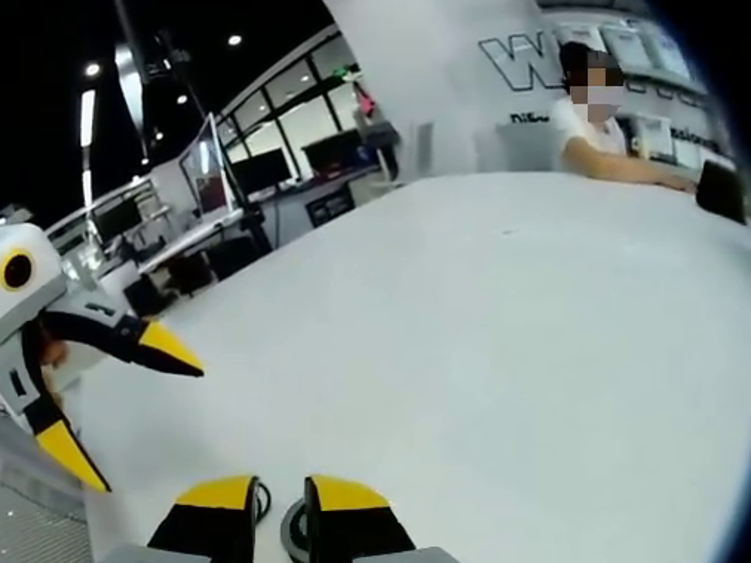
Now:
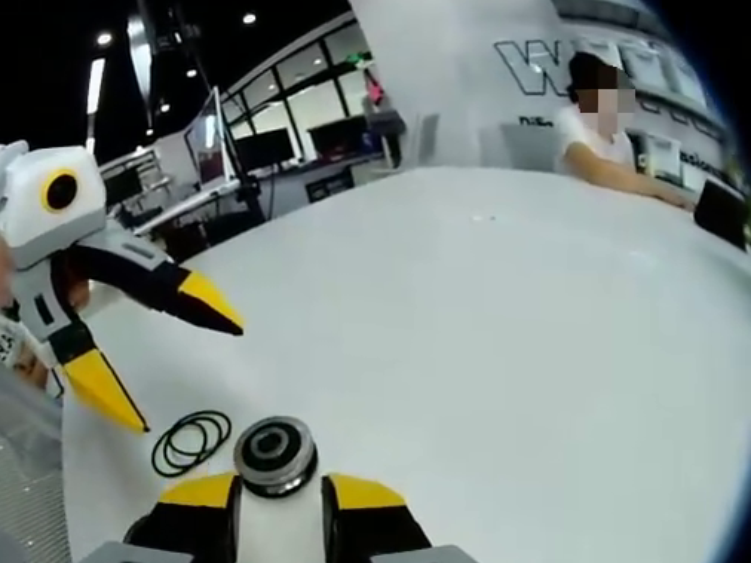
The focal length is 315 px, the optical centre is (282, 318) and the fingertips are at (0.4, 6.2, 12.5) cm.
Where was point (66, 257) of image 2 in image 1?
[39, 322]
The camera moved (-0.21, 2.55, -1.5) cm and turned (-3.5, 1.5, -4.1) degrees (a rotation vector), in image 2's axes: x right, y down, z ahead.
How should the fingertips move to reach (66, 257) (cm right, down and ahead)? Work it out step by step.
Same point in image 1: (39, 322)
Lens distortion: too large to triangulate
Depth ≈ 17.5 cm
Right of the camera ≈ -14.7 cm
Down from the camera ≈ -4.2 cm
From the fingertips = (right, down, depth) - fingertips = (-14.7, -4.2, 17.5) - (0.4, 6.2, 12.5) = (-15.1, -10.4, 5.0) cm
Would the fingertips close on that exact spot? no
